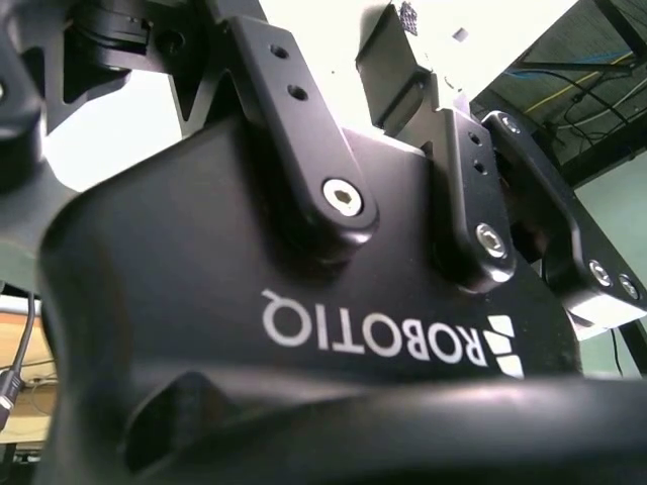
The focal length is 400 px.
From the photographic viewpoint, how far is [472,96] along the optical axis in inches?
9.68

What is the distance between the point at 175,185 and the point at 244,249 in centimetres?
1.7

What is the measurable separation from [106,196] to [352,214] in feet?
0.135

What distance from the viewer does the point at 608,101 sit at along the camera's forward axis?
140.8 centimetres

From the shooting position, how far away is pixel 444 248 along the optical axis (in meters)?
0.088

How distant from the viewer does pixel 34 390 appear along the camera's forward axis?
4.563ft

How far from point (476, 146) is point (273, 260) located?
0.073m

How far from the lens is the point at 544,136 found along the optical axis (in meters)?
1.477

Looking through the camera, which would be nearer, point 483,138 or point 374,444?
point 374,444

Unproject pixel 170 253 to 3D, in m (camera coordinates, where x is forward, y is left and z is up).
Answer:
(0.063, 0.023, -0.002)

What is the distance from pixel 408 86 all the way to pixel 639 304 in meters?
0.099

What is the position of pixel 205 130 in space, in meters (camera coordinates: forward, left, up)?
(0.081, 0.023, 0.022)

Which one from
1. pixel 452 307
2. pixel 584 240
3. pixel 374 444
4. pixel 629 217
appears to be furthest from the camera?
pixel 629 217

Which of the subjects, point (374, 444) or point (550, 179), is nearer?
point (374, 444)

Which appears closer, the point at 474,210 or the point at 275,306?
the point at 275,306

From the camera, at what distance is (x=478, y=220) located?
0.091 meters

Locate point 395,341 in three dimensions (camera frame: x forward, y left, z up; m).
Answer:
(0.072, -0.013, -0.018)

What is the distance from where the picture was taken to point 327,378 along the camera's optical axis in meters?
0.062

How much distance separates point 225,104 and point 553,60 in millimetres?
1434

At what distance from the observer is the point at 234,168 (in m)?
0.078

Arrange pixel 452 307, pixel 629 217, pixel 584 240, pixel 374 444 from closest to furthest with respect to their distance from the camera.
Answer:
pixel 374 444
pixel 452 307
pixel 584 240
pixel 629 217

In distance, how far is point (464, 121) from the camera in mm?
116

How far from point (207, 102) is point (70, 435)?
3.12 inches
